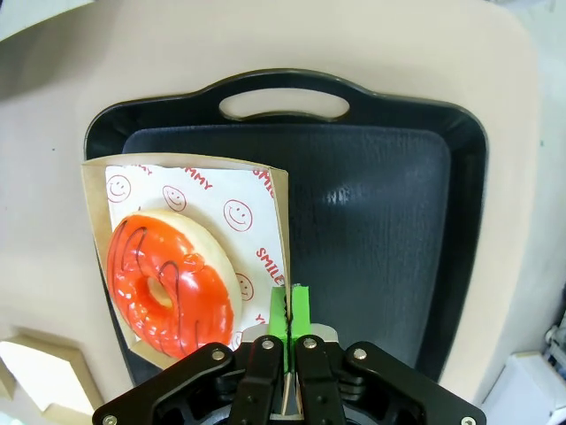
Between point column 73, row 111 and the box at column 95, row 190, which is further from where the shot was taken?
Point column 73, row 111.
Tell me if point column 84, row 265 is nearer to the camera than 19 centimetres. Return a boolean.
False
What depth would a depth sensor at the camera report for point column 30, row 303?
27.2 centimetres.
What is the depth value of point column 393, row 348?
26.5 centimetres.
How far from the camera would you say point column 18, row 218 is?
24.3 centimetres.
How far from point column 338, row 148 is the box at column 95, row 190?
16.2 centimetres.
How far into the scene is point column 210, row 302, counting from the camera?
14.9 centimetres.
